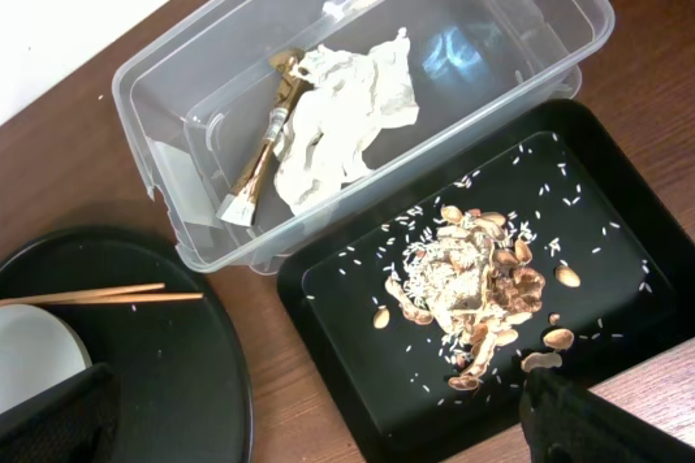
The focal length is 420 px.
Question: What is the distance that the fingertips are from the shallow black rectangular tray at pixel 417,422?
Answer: 28.6 cm

